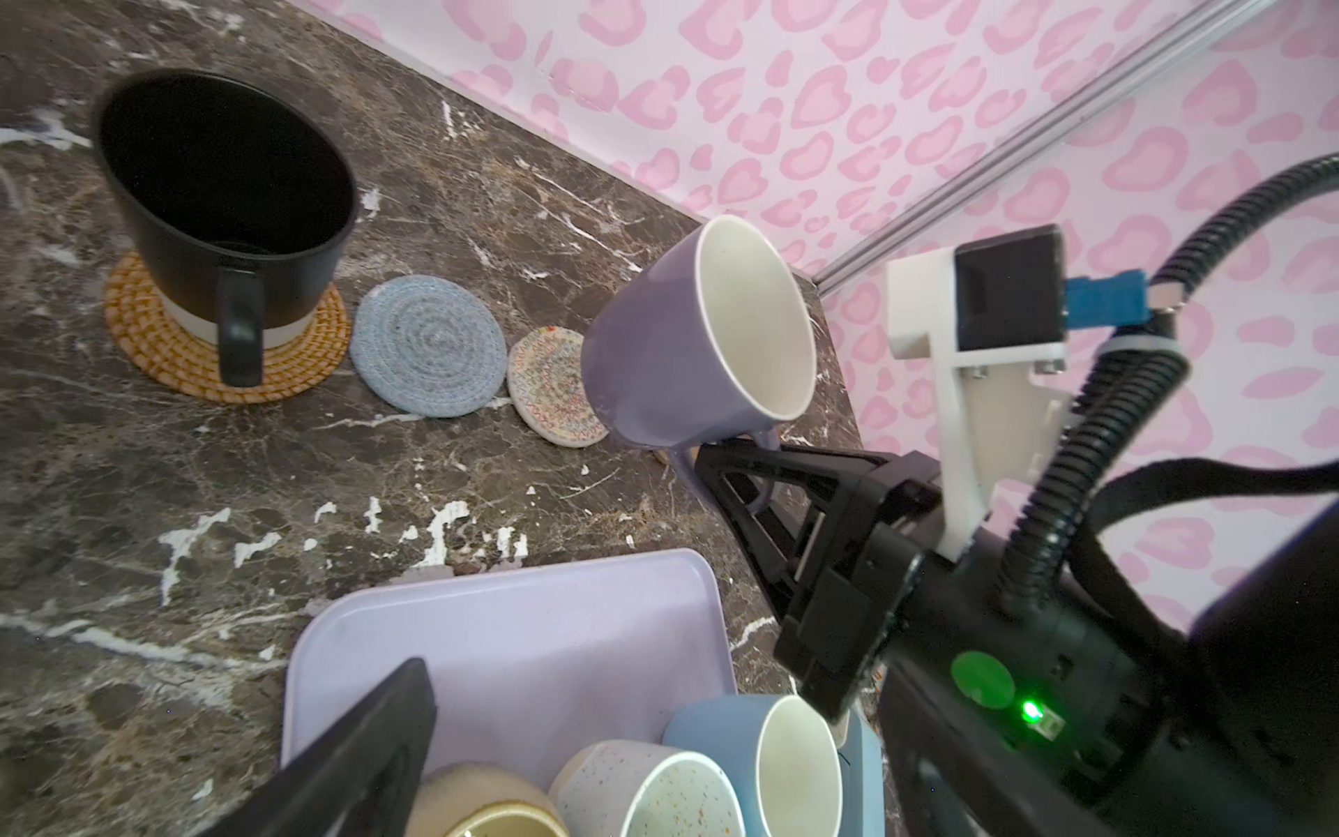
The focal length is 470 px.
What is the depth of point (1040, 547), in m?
0.11
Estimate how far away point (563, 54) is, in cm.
47.2
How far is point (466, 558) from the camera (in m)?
0.31
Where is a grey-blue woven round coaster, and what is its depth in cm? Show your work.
Location: (425, 347)
Endpoints: (417, 413), (442, 279)
Size in pixels = sqrt((442 - 417)^2 + (413 - 279)^2) = 136 px
True size ≈ 10.4 cm
Distance = focal length * true size / size in pixels = 470 * 10.4 / 136 = 35.9 cm
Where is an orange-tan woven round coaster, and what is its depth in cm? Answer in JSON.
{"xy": [169, 353], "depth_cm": 24.8}
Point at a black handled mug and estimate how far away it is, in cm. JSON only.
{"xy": [234, 190], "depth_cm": 24.5}
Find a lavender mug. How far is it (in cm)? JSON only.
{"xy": [699, 356], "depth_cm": 18.0}
